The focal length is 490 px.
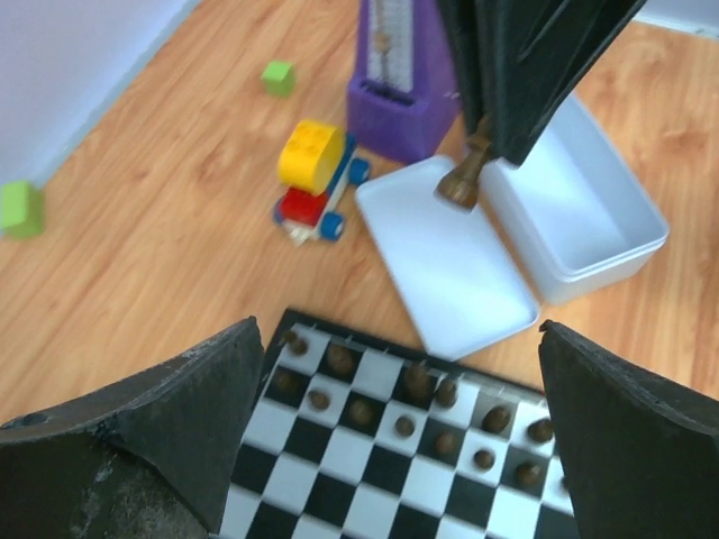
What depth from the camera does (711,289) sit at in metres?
0.394

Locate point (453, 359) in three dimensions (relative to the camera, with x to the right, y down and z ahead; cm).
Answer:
(7.5, 7.2, 38.3)

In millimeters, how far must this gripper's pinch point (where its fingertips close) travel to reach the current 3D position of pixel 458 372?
244

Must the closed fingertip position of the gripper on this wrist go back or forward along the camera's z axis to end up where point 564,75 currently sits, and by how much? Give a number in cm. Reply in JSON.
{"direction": "forward", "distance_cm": 2.5}

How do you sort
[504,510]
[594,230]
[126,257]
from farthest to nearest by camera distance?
1. [126,257]
2. [594,230]
3. [504,510]

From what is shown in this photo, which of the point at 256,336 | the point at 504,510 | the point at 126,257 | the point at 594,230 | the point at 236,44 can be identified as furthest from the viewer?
the point at 236,44

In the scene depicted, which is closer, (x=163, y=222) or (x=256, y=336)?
(x=256, y=336)

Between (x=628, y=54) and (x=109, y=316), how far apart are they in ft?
1.965

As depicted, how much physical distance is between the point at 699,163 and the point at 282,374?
1.450 ft

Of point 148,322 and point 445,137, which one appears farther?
point 445,137

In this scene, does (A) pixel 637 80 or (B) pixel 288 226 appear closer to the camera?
(B) pixel 288 226

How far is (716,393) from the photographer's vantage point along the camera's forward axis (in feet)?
1.174

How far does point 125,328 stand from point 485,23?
0.400 metres

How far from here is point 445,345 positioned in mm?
398

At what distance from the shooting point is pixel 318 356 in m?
0.395

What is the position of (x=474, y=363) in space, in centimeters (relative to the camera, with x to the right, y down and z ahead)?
(9.5, 7.7, 39.1)

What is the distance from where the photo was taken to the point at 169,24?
0.618 m

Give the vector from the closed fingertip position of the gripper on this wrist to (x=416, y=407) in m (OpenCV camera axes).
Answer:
(0.031, 0.086, 0.219)

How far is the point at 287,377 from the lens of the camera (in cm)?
38.8

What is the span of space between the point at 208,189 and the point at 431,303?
25.3 centimetres

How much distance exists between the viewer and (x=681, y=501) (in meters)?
0.069

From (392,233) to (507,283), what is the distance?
0.375ft

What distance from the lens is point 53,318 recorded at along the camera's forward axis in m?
0.458

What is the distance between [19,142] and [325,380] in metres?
0.399

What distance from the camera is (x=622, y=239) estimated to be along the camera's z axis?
1.379ft

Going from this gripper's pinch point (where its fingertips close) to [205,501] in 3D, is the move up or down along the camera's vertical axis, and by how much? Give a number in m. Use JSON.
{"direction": "down", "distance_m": 0.032}

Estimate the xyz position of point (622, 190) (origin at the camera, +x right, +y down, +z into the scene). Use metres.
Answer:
(0.228, -0.069, 0.400)
